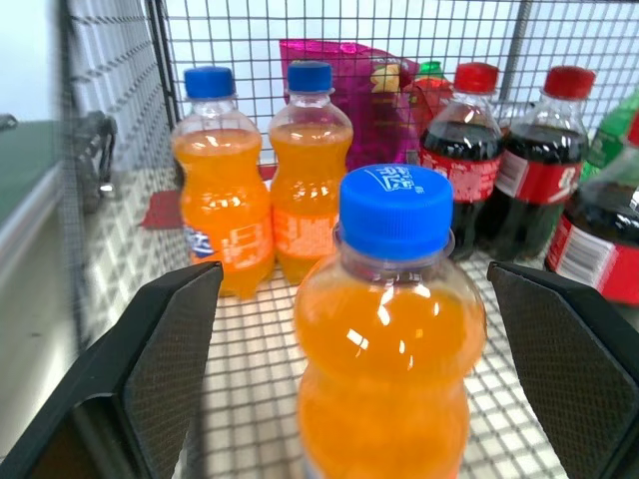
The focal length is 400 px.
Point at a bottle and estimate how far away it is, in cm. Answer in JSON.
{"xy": [390, 338], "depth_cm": 10.2}
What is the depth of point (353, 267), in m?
0.10
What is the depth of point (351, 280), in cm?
10.8
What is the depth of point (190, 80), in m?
0.24
